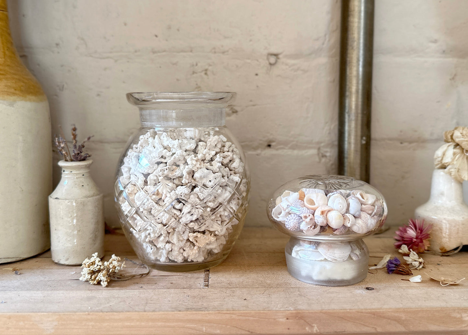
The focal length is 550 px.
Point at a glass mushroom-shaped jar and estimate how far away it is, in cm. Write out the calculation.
Pixel: (327, 226)
Edge pixels: (316, 175), (339, 285)
Span in pixels = √((339 - 316)² + (285 - 175)²) = 112 px
Actual span ≈ 10.1 cm
Depth = focal length · actual span / span in pixels = 550 · 10.1 / 112 = 49.6 cm
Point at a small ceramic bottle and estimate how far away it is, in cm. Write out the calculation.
Pixel: (75, 215)
Edge pixels: (74, 264), (76, 161)
Span in pixels = √((76 - 74)² + (264 - 161)²) = 103 px
Actual span ≈ 10.1 cm
Depth = focal length · actual span / span in pixels = 550 · 10.1 / 103 = 53.9 cm
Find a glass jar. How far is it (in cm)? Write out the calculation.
Pixel: (182, 182)
Edge pixels: (181, 270), (182, 93)
Span in pixels = √((182 - 181)² + (270 - 93)²) = 177 px
Actual span ≈ 16.6 cm
Depth = focal length · actual span / span in pixels = 550 · 16.6 / 177 = 51.6 cm
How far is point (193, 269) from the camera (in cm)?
53.0
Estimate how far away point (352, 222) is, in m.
0.479
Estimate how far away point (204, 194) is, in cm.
50.1
